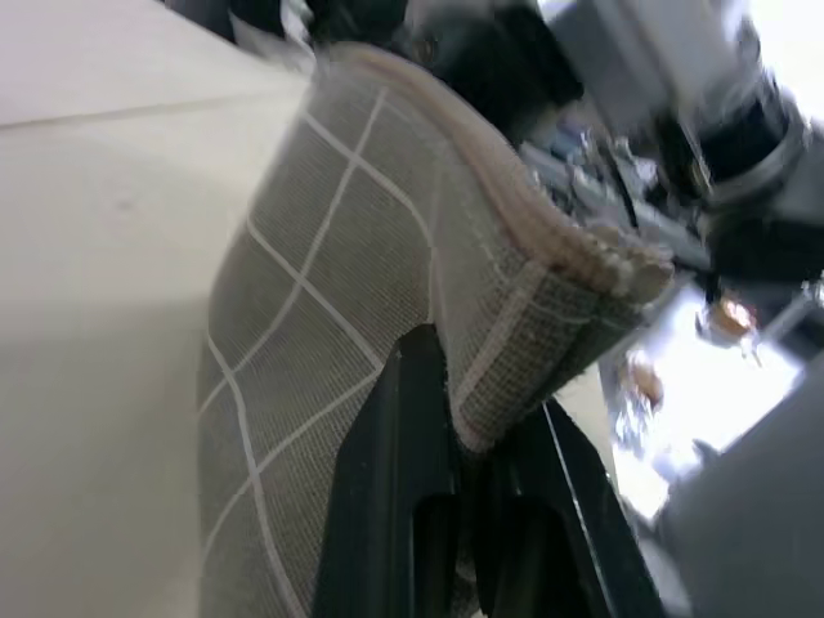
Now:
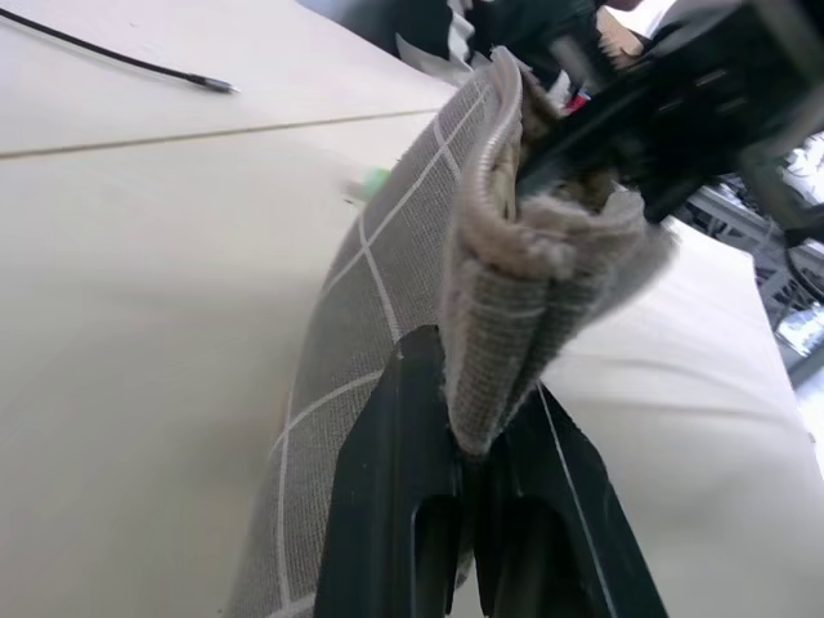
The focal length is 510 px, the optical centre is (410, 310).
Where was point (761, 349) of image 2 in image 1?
hidden
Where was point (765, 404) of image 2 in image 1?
hidden
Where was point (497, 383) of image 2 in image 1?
on the gripper
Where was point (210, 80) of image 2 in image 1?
out of view
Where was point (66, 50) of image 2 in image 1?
out of view
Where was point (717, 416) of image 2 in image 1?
hidden
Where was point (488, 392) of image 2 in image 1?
on the gripper
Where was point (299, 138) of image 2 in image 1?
[83, 135]
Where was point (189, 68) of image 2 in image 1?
out of view
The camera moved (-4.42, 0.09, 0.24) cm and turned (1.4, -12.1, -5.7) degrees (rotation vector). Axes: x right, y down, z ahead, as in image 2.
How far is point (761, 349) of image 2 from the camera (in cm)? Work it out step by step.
Same point in image 1: hidden, so can't triangulate
Estimated depth ≈ 39.6 cm
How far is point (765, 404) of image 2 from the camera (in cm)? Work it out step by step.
Same point in image 1: hidden, so can't triangulate
Estimated depth ≈ 33.1 cm
